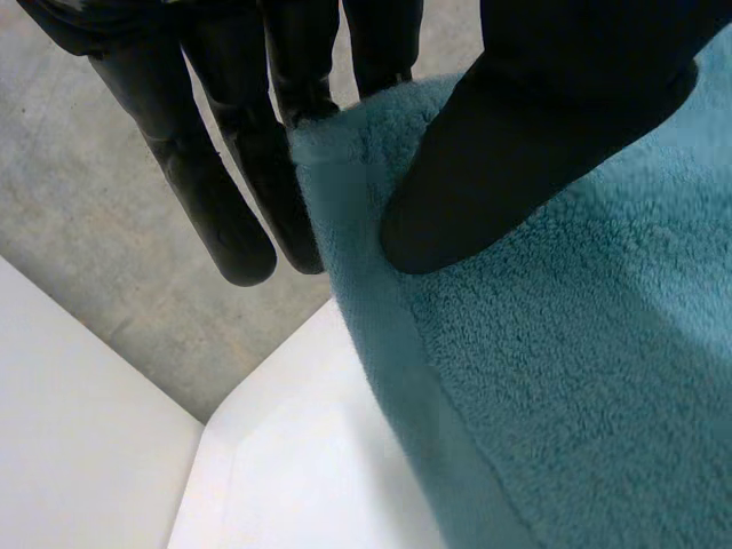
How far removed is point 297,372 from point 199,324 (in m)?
0.166

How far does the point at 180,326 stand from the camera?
50.8 cm

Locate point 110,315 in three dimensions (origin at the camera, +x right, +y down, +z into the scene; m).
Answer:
(-0.283, 0.041, 0.491)

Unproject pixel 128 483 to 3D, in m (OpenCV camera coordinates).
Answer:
(-0.188, 0.162, 0.351)

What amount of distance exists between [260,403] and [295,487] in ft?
0.565

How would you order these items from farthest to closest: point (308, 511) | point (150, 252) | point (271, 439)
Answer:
point (150, 252)
point (271, 439)
point (308, 511)

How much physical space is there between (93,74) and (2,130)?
0.337 feet

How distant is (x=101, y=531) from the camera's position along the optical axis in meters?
0.301

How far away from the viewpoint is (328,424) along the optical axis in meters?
0.291

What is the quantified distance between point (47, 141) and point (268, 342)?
306 mm

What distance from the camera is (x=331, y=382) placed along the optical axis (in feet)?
1.122

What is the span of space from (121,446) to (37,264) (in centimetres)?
22.7

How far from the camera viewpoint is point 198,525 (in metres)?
0.315

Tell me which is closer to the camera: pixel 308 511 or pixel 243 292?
pixel 308 511

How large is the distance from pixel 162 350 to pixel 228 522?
27.6cm

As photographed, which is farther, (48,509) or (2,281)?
(2,281)

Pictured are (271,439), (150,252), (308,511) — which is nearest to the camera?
(308,511)

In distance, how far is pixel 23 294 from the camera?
428 millimetres

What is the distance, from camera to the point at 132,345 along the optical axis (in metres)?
0.502

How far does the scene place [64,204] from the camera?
1.506ft

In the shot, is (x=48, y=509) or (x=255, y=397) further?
(x=255, y=397)

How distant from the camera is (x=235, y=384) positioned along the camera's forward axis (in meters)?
0.532

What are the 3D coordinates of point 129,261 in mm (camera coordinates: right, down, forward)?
(-257, -18, 483)
